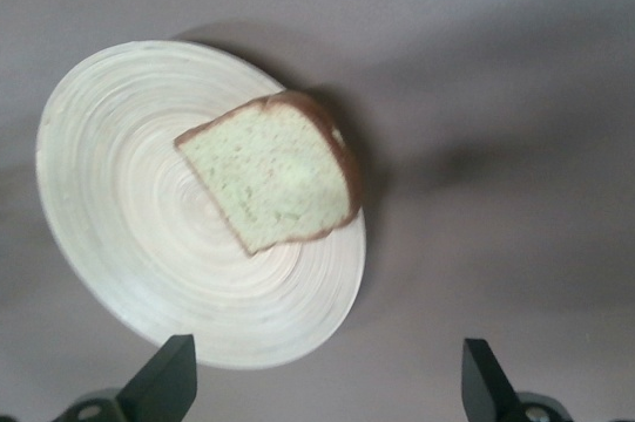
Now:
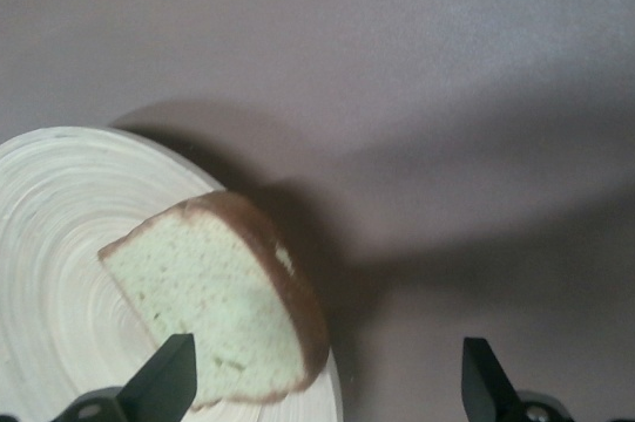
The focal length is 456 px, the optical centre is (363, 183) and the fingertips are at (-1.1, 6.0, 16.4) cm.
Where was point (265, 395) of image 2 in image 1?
[315, 233]
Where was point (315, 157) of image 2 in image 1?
[346, 68]
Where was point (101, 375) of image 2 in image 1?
[166, 242]
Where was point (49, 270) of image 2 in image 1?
[121, 157]
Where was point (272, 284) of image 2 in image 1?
[332, 152]
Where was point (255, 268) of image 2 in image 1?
[319, 142]
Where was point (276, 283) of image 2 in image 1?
[334, 151]
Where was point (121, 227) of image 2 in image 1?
[188, 122]
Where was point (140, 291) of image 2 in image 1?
[212, 168]
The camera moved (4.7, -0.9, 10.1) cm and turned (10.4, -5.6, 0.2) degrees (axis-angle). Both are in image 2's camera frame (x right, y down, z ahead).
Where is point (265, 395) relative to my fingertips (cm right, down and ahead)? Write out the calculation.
Same point in image 1: (315, 233)
Lens distortion: small
With the camera's turn undone = (315, 233) rotated by (-10.4, 5.6, -0.2) degrees = (359, 319)
Parallax in x = 359 - 265 = 94 px
Pixels from centre = 359 - 363 = -4 px
Depth = (focal length * move right - pixels from centre * move ahead) / parallax = (456 * 4.7 - (-4) * 10.1) / 94 = (2143.2 - (-40.4)) / 94 = 2183.6 / 94 = 23.2 cm
Right of the camera = (x - centre x) * depth / focal length = (265 - 363) * 23.2 / 456 = -5.0 cm
Down from the camera = (y - centre y) * depth / focal length = (395 - 183) * 23.2 / 456 = 10.8 cm
Offset = (right, down, depth) - fingertips = (-5.0, 10.8, 23.2) - (-1.1, 6.0, 16.4) = (-3.9, 4.8, 6.8) cm
Would closing now pinch that exact spot? no
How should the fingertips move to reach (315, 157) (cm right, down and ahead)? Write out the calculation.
Same point in image 1: (346, 68)
Lens distortion: small
With the camera's turn undone = (346, 68) rotated by (-10.4, 5.6, -0.2) degrees = (390, 153)
Parallax in x = 390 - 315 = 75 px
Pixels from centre = 390 - 363 = 27 px
Depth = (focal length * move right - pixels from centre * move ahead) / parallax = (456 * 4.7 - 27 * 10.1) / 75 = (2143.2 - 272.7) / 75 = 1870.5 / 75 = 24.9 cm
Right of the camera = (x - centre x) * depth / focal length = (315 - 363) * 24.9 / 456 = -2.6 cm
Down from the camera = (y - centre y) * depth / focal length = (157 - 183) * 24.9 / 456 = -1.4 cm
Offset = (right, down, depth) - fingertips = (-2.6, -1.4, 24.9) - (-1.1, 6.0, 16.4) = (-1.5, -7.4, 8.5) cm
Would closing now pinch that exact spot? no
